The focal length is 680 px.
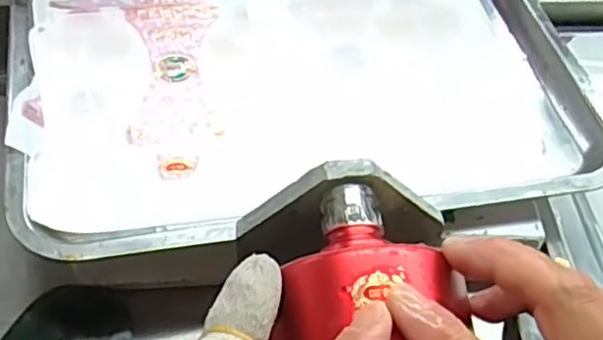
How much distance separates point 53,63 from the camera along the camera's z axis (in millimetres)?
425

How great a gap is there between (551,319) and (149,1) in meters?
0.360

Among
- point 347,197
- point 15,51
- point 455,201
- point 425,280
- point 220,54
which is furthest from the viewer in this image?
point 220,54

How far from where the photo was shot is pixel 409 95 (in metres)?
0.456

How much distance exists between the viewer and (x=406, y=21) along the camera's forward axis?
49.7 centimetres

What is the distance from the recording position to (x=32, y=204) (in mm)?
350

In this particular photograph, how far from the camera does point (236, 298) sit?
235 millimetres

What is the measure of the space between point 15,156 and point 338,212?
18.7 centimetres

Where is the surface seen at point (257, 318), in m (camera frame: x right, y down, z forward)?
(-0.015, 0.052, 0.233)

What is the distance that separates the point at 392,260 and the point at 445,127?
210 millimetres

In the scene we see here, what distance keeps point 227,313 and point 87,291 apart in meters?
0.174

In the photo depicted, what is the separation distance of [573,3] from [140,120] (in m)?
0.342

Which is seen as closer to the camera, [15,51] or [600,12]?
[15,51]

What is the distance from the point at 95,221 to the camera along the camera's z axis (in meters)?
0.358

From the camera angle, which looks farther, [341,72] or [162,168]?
[341,72]

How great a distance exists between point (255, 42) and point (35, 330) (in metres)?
0.232

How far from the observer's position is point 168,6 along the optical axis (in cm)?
48.2

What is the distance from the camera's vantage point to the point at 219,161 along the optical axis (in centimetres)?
40.0

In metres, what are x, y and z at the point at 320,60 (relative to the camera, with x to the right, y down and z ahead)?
(0.012, -0.072, 0.466)

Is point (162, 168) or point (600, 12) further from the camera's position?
point (600, 12)

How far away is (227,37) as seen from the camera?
18.39 inches

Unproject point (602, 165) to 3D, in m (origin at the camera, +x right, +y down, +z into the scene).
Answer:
(0.168, -0.002, 0.395)

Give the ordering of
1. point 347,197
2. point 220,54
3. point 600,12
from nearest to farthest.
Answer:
point 347,197 → point 220,54 → point 600,12
